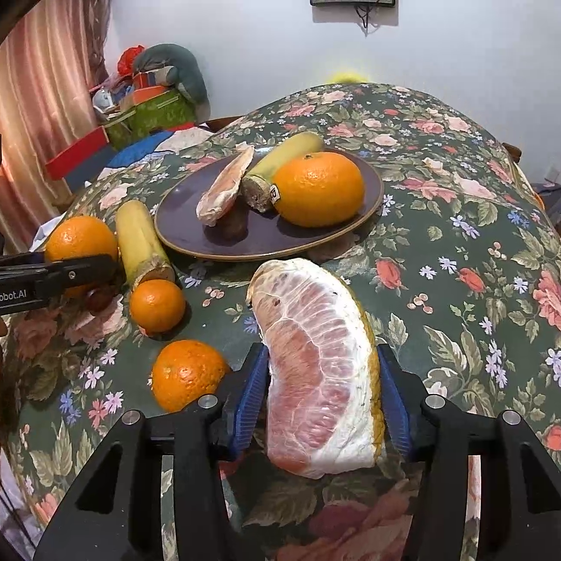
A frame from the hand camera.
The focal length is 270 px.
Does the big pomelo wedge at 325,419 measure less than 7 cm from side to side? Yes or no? yes
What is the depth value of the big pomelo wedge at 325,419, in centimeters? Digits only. 8.9
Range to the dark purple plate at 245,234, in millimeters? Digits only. 183
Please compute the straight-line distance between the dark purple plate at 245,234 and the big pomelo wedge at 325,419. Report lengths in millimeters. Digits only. 138
